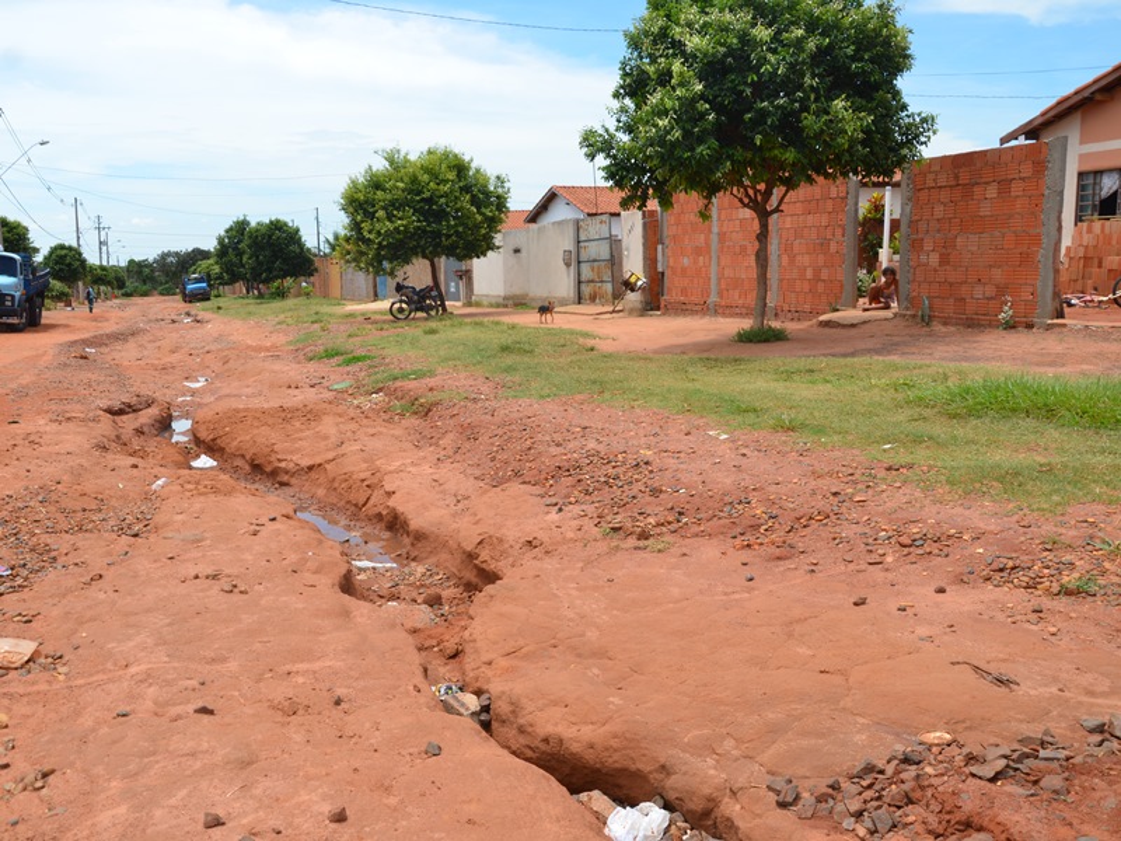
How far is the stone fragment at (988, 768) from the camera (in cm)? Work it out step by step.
Opposite edges: (970, 774), (1008, 763)
True size ≈ 13.3 cm
Apparent size = √((1008 − 970)² + (774 − 763)²) = 40 px
Focal length ≈ 970 px
Distance = focal length × true size / apparent size = 970 × 13.3 / 40 = 322.5 cm
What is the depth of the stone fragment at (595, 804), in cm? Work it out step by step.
Opposite edges: (574, 794), (606, 822)
True size ≈ 17.1 cm
Apparent size = √((606 − 574)² + (822 − 794)²) = 43 px
Distance = focal length × true size / apparent size = 970 × 17.1 / 43 = 385.7 cm
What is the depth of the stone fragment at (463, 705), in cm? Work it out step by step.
Opposite edges: (440, 698), (480, 711)
True size ≈ 20.3 cm
Apparent size = √((480 − 440)² + (711 − 698)²) = 42 px
Distance = focal length × true size / apparent size = 970 × 20.3 / 42 = 468.8 cm
